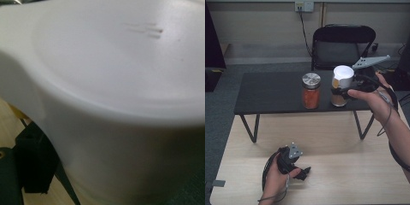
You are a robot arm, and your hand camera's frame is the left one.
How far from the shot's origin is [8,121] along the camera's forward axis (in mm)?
444

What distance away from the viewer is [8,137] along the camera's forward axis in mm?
414

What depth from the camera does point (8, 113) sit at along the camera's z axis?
463mm

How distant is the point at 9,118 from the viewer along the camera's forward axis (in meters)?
0.45

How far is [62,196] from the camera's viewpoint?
33.5cm

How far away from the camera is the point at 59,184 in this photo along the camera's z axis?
34.9 centimetres
